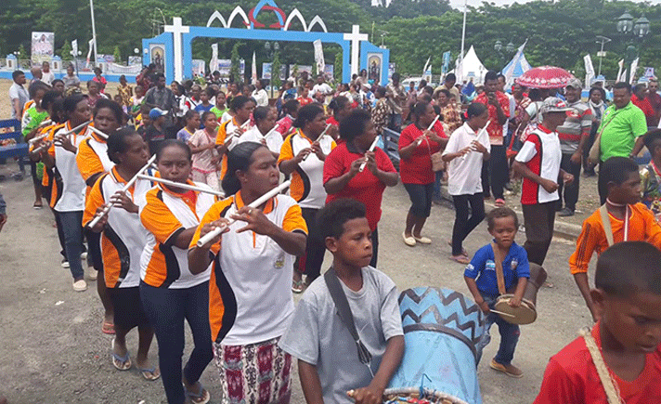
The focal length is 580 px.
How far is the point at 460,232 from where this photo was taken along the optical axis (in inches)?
278

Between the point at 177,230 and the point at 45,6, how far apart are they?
61.8 m

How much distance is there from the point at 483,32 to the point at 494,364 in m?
60.2

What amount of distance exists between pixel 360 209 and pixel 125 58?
61217 mm

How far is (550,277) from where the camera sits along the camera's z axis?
6.71 meters

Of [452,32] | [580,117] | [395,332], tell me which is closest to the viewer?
[395,332]

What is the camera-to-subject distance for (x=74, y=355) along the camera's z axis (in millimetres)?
4781

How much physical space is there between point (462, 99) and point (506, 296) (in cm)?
1273

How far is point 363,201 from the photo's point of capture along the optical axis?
511 cm

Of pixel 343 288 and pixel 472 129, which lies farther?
pixel 472 129

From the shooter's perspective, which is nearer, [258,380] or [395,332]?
[395,332]

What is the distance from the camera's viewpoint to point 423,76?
2844 cm

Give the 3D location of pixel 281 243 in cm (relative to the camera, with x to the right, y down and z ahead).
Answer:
(-25, 21, 296)

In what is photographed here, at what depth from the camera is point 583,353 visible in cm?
183

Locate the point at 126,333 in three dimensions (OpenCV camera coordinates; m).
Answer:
(-1.66, 1.07, 4.71)

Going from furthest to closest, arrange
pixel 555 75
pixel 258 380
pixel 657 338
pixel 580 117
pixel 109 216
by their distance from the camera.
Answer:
1. pixel 555 75
2. pixel 580 117
3. pixel 109 216
4. pixel 258 380
5. pixel 657 338

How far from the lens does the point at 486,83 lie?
1078cm

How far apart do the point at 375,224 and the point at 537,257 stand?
1.94 meters

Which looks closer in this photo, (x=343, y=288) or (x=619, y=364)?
(x=619, y=364)

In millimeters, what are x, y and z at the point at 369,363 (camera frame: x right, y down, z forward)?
(174, 714, 2559)

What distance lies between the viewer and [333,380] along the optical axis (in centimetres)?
259

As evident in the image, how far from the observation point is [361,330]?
257 cm

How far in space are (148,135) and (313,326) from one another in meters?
6.72
